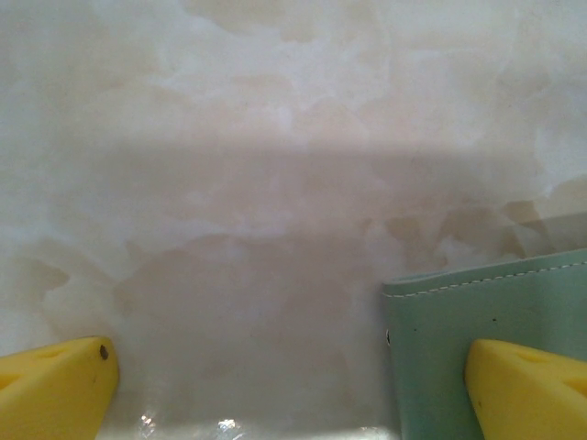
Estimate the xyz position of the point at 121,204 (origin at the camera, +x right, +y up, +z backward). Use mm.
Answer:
(-43, 5, -93)

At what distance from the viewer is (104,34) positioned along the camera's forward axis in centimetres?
9.2

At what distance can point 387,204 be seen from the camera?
100mm

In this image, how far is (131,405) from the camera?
0.094 meters

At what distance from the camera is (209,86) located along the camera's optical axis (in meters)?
0.095

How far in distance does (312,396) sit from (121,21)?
0.112 meters

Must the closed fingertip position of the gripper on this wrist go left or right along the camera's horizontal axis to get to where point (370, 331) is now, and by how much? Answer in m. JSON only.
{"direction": "right", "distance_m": 0.022}

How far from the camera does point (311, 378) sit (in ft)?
0.325

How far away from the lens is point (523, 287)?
3.65 inches

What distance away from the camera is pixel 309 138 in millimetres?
98

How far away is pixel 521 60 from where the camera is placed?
0.339 feet

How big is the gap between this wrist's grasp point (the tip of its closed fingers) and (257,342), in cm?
1.0

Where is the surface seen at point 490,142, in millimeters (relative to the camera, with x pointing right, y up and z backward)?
(58, 23, -103)

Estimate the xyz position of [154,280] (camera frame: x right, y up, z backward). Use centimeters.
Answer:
(-3.5, -1.5, -9.4)

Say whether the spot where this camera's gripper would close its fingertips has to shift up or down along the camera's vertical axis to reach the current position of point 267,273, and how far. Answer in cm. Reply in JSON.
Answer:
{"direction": "up", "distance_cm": 2.1}

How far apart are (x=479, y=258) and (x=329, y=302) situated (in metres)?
0.045

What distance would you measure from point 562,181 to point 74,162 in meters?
0.137

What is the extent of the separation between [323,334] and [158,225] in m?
0.053

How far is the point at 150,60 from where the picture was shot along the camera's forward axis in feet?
0.305

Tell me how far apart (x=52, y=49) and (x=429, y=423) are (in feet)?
0.446

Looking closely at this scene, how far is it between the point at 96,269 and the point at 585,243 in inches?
5.49

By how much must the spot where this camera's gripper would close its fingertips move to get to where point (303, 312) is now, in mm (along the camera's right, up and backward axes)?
(3, 10, -5)
